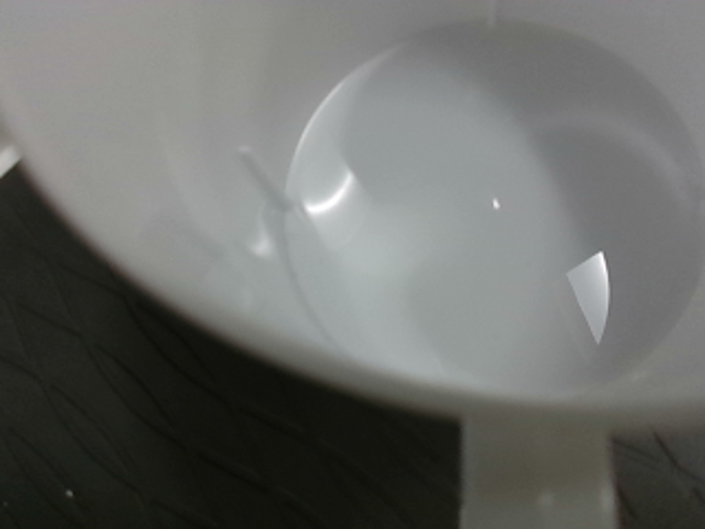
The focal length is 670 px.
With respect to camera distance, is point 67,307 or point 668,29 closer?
point 668,29

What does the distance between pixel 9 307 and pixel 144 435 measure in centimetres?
3.5

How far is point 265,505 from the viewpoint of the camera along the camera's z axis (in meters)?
0.108

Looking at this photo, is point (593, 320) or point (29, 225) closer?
point (593, 320)

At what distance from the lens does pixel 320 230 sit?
10.8 cm

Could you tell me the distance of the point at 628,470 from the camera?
0.338 feet

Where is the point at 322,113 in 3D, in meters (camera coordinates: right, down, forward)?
(-0.007, -0.025, 0.111)

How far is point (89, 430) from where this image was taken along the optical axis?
11.5cm

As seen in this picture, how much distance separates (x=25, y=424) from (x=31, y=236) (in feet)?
0.112

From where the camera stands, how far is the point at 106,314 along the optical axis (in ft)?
0.396

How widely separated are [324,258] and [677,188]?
0.054 metres

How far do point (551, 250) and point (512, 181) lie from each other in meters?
0.013

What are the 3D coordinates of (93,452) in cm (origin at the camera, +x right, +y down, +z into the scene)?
(-4.5, 3.2, 11.4)

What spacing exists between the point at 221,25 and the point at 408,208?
4.3 centimetres

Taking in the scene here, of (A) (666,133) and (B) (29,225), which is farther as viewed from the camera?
(B) (29,225)

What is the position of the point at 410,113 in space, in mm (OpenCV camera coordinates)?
(8, -25, 112)

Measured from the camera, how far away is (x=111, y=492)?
0.112 metres

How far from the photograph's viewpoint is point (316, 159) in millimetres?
110

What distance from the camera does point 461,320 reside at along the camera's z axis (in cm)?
10.3

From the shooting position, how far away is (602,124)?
0.352ft
